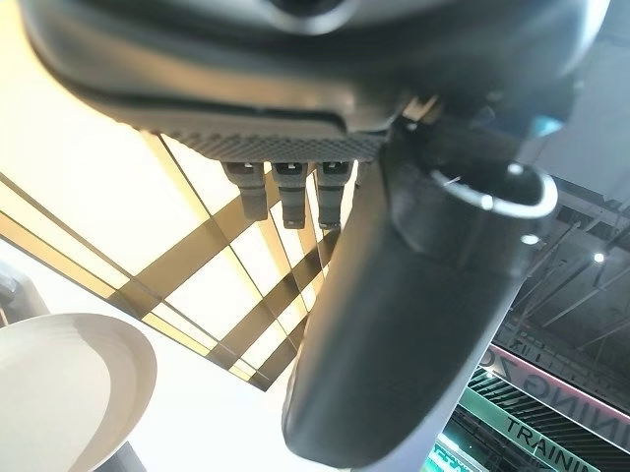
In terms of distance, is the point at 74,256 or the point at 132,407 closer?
the point at 132,407

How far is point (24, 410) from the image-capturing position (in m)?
0.287

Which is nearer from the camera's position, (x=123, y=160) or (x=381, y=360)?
(x=381, y=360)

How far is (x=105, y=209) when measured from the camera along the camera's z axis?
0.565m

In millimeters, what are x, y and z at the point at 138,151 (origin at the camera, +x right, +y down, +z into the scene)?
(-346, -178, 551)

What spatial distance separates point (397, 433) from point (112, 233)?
68.9 centimetres

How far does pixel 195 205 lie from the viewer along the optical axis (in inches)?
26.60

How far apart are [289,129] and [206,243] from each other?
756 mm

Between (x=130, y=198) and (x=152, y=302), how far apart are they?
0.892 feet

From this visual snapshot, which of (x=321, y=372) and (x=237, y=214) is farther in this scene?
(x=237, y=214)

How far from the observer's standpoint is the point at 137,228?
619 mm

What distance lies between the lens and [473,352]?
5.6 centimetres

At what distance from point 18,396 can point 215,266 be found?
1.740ft

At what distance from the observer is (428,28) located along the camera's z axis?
0.041 m

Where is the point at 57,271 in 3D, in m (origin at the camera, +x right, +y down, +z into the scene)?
(-0.468, 0.039, 0.522)

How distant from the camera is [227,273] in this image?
34.24 inches

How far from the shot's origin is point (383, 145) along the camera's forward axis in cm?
5.7
